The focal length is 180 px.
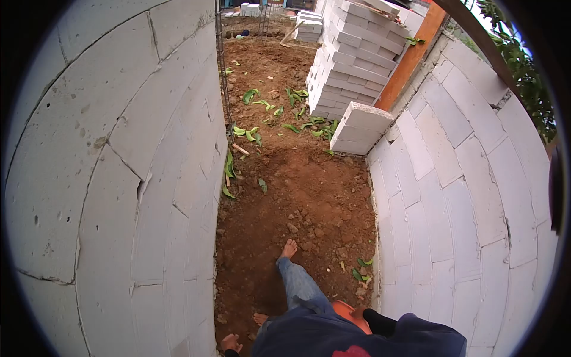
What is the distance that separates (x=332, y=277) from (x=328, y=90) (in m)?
1.601

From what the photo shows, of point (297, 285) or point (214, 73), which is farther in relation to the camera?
point (214, 73)

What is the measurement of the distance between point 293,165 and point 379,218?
0.900 m

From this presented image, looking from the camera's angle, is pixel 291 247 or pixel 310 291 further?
pixel 291 247

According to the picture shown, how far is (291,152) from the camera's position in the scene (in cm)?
164.4

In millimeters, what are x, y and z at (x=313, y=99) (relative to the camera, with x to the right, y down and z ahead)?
(310, -952, 1758)

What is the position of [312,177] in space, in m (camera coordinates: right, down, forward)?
(0.247, -0.101, 1.571)

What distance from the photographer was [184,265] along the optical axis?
2.152 feet

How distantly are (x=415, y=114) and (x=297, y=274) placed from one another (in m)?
1.294

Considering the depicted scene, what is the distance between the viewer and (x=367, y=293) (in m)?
1.226

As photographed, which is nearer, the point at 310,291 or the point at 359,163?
the point at 310,291

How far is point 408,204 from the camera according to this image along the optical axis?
1089mm

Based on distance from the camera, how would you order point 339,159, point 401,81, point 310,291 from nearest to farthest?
point 310,291 → point 401,81 → point 339,159

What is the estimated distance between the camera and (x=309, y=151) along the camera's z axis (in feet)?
5.405

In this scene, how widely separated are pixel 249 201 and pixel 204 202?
473 millimetres

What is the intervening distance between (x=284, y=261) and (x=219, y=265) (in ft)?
1.534

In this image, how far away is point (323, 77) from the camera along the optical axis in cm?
140.8

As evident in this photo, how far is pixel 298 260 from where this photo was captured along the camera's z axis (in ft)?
4.163

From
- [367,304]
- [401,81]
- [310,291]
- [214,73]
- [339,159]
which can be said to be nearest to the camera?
[310,291]

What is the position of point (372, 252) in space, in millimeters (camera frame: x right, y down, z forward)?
(756, 545, 1368)

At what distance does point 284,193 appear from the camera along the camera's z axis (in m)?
1.521

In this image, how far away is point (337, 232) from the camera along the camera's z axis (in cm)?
140.7

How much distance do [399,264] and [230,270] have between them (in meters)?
1.225
